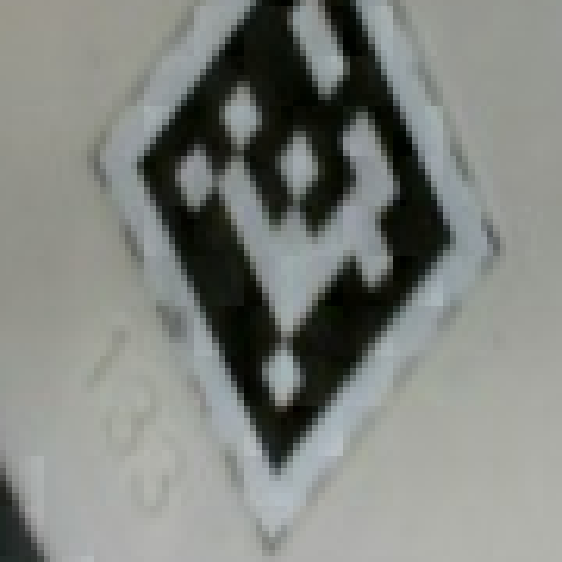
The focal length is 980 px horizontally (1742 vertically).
Q1. Please report the distance between the lens and point (x=321, y=190).
A1. 8.4 centimetres

Q2. Please report the distance between the lens and the panel near (x=533, y=546).
A2. 8.8 centimetres

Q3. Please report the distance between the lens and point (x=84, y=34).
A3. 8.2 centimetres

Q4. Please report the distance between the lens and point (x=315, y=502).
A4. 8.8 centimetres

Q5. Please report the distance between the lens and point (x=346, y=284).
A5. 8.5 centimetres

Q6. Please report the distance between the lens and point (x=508, y=302).
A6. 8.5 centimetres

